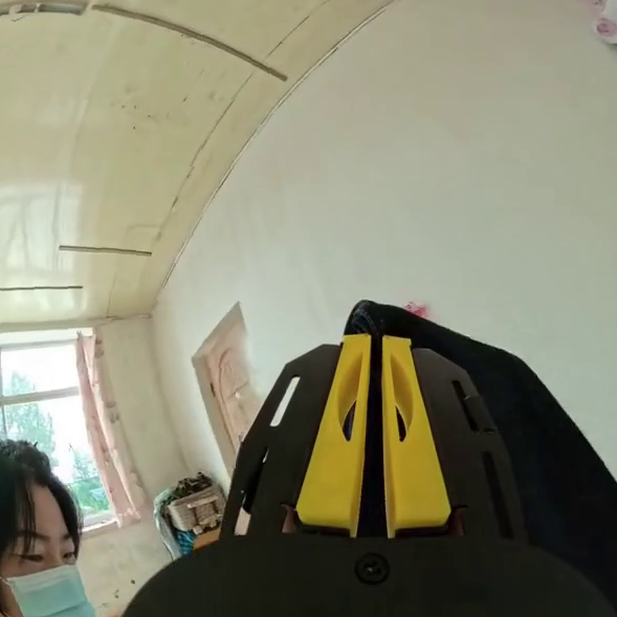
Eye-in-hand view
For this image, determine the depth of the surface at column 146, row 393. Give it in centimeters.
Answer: It's about 281.1 centimeters away.
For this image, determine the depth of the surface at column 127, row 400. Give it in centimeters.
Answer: It's about 266.7 centimeters away.
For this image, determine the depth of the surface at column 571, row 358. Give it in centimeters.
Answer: It's about 58.0 centimeters away.
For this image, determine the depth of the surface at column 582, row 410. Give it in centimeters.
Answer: It's about 53.4 centimeters away.
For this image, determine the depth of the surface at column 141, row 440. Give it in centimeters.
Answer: It's about 255.7 centimeters away.
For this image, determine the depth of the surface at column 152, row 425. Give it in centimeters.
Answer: It's about 269.1 centimeters away.
